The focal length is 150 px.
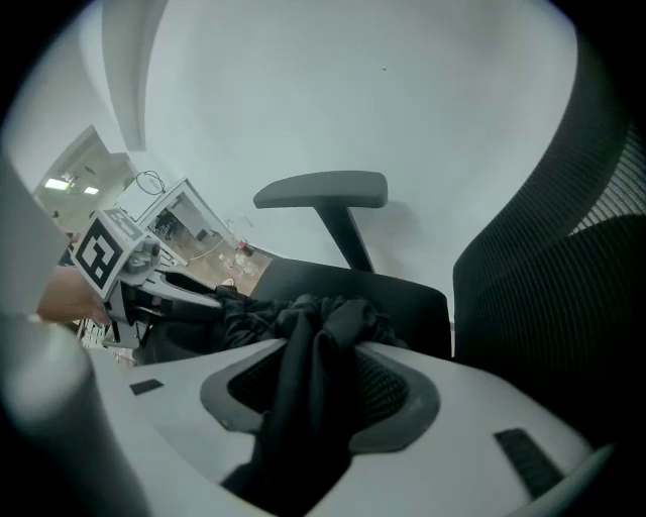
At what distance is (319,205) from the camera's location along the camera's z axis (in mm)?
212

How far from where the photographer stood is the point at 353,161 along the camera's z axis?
0.850 feet

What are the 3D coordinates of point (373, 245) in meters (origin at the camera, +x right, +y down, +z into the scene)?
(0.142, -0.038, 0.415)

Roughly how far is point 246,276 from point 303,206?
1.197m

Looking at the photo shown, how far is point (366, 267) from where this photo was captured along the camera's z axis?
0.350 meters

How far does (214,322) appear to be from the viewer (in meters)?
0.159

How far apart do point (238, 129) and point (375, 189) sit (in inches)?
16.21

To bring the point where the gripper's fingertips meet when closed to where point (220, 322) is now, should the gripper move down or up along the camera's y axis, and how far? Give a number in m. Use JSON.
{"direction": "down", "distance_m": 0.027}

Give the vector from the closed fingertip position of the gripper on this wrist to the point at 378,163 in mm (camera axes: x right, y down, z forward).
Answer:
(105, -226, 132)

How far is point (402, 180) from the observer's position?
0.785 feet

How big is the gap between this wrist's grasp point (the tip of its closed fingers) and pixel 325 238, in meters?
0.427

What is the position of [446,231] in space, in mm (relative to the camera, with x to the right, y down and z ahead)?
(251, -56, 259)

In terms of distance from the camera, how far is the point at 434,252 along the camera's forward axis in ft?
1.033

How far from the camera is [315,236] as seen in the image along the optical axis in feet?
1.758

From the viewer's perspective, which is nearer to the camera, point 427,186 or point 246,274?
point 427,186

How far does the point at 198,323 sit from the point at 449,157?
40.4 centimetres

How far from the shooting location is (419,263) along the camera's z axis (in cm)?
36.7

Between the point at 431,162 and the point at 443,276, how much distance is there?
29.5 cm

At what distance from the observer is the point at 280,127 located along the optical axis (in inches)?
10.39

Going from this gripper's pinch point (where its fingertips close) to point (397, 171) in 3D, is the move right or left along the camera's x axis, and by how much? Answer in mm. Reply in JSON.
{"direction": "right", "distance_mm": 137}

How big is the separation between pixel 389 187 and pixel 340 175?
10.4cm

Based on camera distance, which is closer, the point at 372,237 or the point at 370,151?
the point at 370,151

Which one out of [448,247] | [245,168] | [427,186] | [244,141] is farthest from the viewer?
[245,168]

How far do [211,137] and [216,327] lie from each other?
59.8 cm

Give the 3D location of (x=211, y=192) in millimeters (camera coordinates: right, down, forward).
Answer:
(-636, -382, 713)

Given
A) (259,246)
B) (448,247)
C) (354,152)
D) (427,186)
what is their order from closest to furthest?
(427,186) < (354,152) < (448,247) < (259,246)

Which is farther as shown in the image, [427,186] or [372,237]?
[372,237]
